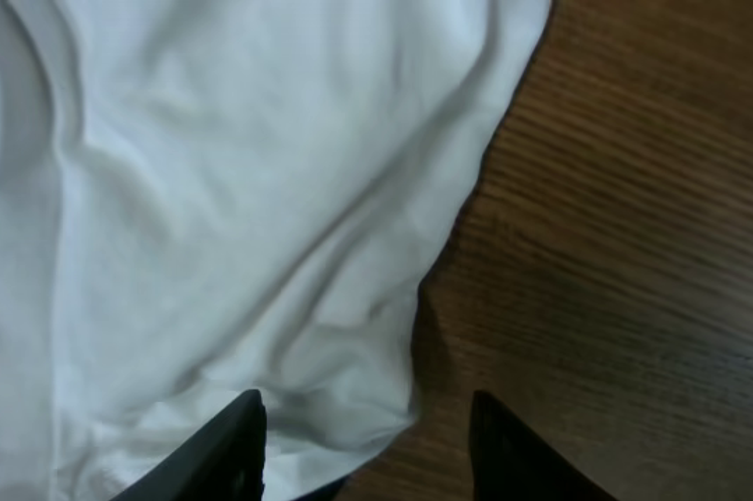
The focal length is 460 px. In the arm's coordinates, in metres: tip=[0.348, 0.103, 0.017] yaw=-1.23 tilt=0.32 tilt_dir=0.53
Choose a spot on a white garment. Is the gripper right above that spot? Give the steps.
White garment: at (200, 155)
Going straight down, the gripper lands at: (374, 357)
Error right in the picture: about -0.048 m
Error up in the picture: about 0.055 m
Picture right, in the arm's axes = (cos(yaw), sin(yaw)) = (cos(-1.23), sin(-1.23)) = (0.334, -0.942)
Picture up, in the arm's axes = (-sin(yaw), cos(yaw)) = (0.942, 0.334)
Move = error right * picture right + error up * picture up = -0.048 * (0.334, -0.942) + 0.055 * (0.942, 0.334) = (0.036, 0.064) m
Goal = tip + move = (0.348, 0.103) + (0.036, 0.064) = (0.384, 0.167) m
Distance to move = sqrt(0.036^2 + 0.064^2) = 0.073 m
Lined up (within 0.02 m)? 0.073 >= 0.02, so no
